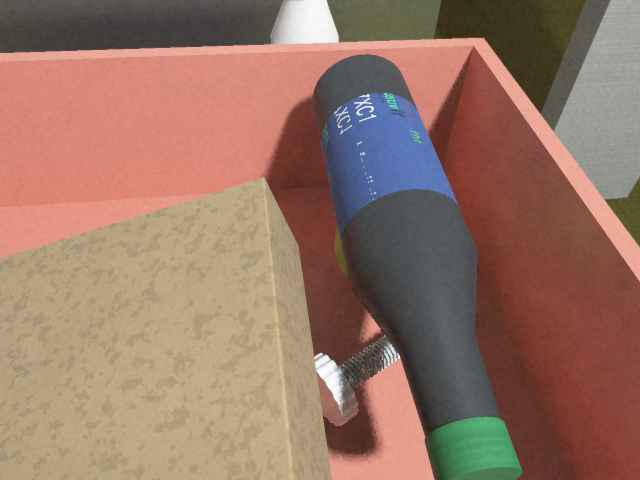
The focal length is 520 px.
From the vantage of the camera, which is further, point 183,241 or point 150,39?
point 150,39

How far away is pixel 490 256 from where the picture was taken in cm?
35.0

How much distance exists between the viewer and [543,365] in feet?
0.962

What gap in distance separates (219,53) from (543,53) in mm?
1999

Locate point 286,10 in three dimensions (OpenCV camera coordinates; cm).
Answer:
(-2.3, -15.9, 35.9)

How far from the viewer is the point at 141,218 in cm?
21.6

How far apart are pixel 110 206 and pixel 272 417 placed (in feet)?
0.996

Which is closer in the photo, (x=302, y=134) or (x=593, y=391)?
(x=593, y=391)

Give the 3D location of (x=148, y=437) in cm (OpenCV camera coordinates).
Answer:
(-5.0, 5.8, 15.3)

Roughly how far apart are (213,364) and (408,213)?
0.107 meters

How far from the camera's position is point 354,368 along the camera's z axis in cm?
28.3

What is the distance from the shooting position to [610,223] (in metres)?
0.236

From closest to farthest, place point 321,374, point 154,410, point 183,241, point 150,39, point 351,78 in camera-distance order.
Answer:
point 154,410, point 183,241, point 321,374, point 351,78, point 150,39

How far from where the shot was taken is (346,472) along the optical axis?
271mm

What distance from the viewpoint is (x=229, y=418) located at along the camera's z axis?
150mm

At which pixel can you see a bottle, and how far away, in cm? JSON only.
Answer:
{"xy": [411, 260], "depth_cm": 21.4}

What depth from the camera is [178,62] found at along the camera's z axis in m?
0.332

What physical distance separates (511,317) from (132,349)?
0.782 ft
